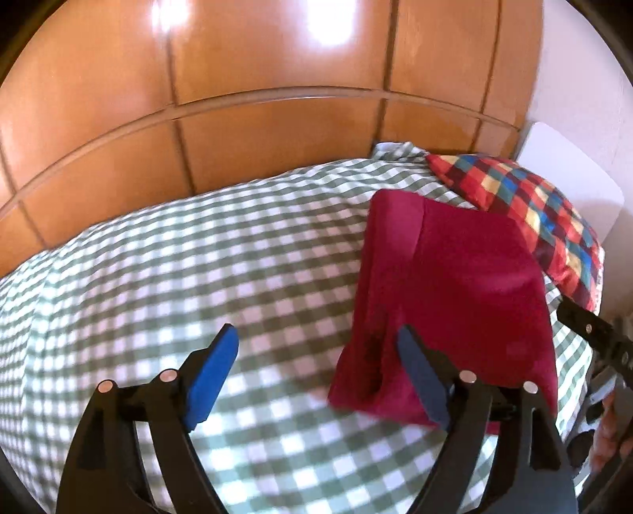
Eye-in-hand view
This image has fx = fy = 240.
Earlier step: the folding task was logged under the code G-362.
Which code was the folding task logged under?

The folding task was logged under the code G-362.

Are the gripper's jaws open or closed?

The gripper's jaws are open.

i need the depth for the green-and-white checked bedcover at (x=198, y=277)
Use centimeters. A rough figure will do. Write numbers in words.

Twenty-three centimetres.

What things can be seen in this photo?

Folded dark red cloth, checked bedcover, multicoloured plaid pillow, wooden headboard, black-and-blue grippers, part of a hand

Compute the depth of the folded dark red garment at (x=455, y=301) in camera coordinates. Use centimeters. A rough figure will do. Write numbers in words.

Sixteen centimetres.

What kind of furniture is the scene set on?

A bed

